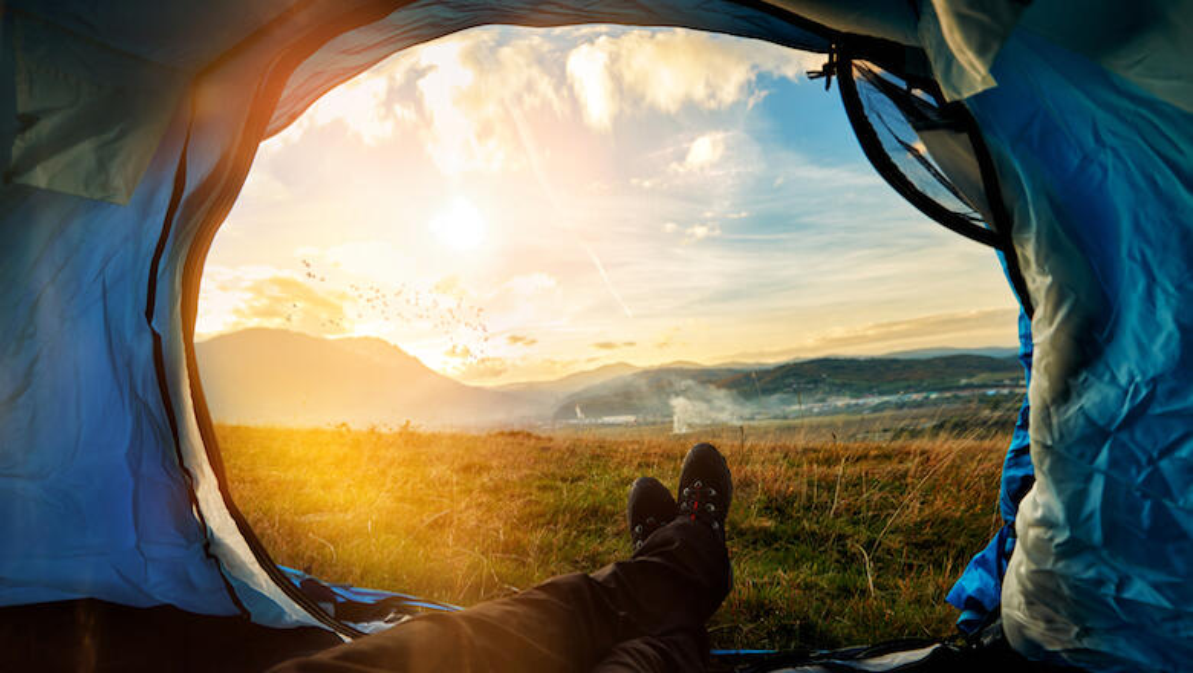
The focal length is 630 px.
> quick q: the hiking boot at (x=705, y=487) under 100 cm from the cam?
nope
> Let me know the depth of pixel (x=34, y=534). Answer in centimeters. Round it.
118 cm
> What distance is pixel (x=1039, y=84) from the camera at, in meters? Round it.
0.84 m
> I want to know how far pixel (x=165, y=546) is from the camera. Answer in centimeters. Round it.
125 cm
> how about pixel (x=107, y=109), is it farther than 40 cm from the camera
yep
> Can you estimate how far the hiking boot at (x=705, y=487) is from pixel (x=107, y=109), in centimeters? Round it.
140 cm
